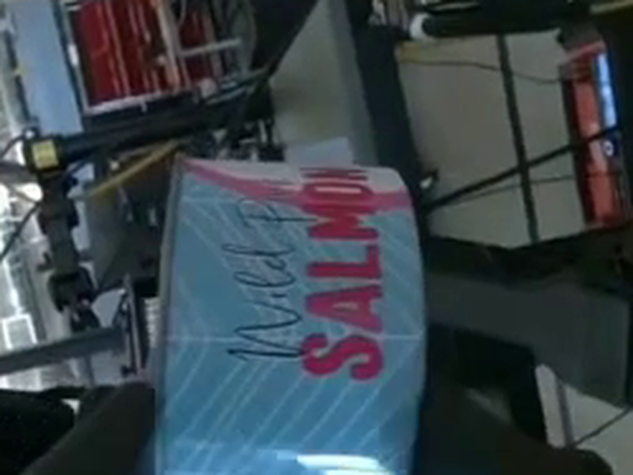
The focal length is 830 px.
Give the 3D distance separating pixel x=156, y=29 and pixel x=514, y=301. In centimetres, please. 457.2
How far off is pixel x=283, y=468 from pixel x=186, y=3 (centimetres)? 493.3
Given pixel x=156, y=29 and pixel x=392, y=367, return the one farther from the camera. pixel x=156, y=29
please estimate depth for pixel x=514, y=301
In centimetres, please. 44.3
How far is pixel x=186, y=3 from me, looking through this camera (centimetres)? 477.4
